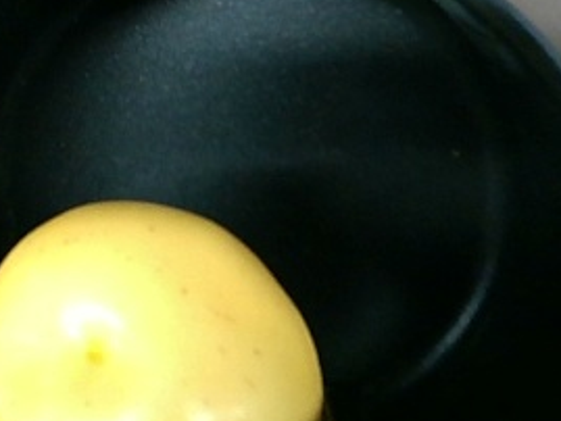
| farther of the spot at pixel (x=349, y=255) and the spot at pixel (x=320, y=417) | The spot at pixel (x=349, y=255) |
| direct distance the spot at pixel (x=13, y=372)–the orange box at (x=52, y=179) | Not in frame |
| the spot at pixel (x=159, y=207) camera depth | 15.5 centimeters |
| potato position in the image | (x=138, y=411) |
